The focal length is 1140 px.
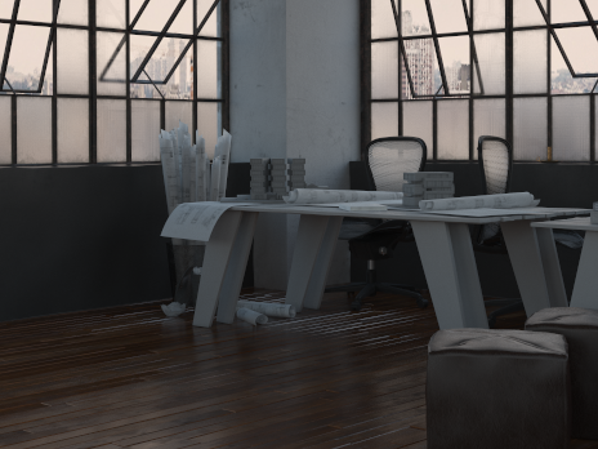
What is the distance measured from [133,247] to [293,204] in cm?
145

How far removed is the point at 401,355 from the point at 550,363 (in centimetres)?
211

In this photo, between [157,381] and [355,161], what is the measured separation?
12.3 feet

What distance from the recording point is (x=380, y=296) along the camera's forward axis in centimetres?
781

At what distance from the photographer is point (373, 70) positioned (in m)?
8.53

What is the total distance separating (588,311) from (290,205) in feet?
7.63

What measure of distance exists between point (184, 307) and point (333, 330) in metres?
1.03

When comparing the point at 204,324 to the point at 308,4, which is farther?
the point at 308,4

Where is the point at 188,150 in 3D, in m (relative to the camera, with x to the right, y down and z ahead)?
(-0.72, -0.48, 7.41)

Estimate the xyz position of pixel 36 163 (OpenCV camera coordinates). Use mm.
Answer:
(-1660, -387, 7171)

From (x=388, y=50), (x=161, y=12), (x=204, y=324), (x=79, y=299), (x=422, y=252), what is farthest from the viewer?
(x=388, y=50)

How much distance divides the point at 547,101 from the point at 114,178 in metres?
2.88

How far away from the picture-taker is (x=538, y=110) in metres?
7.63

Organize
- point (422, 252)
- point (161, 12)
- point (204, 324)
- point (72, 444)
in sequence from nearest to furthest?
point (72, 444) → point (422, 252) → point (204, 324) → point (161, 12)

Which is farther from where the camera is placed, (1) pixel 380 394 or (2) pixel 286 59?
(2) pixel 286 59

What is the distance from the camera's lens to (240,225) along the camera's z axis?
21.4 ft

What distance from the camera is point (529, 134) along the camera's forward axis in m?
7.68

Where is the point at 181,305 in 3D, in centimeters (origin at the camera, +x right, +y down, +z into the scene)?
(-72, 49, 695)

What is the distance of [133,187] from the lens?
7.42 m

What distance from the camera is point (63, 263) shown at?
7.03 metres

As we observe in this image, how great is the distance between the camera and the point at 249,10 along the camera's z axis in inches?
322

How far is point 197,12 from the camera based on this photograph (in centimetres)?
791

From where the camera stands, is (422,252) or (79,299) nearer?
(422,252)
